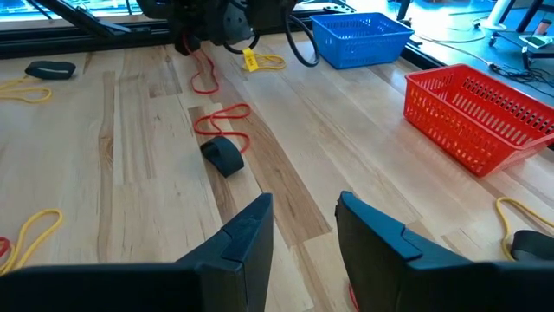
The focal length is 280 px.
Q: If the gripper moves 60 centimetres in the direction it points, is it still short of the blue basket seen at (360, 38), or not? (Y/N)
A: N
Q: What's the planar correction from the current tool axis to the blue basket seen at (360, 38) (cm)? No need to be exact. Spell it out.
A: eleven centimetres right / eight centimetres up
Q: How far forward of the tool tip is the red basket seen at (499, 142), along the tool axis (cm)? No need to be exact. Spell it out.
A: sixteen centimetres
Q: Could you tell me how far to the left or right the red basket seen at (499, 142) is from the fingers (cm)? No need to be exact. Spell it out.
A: twenty centimetres right
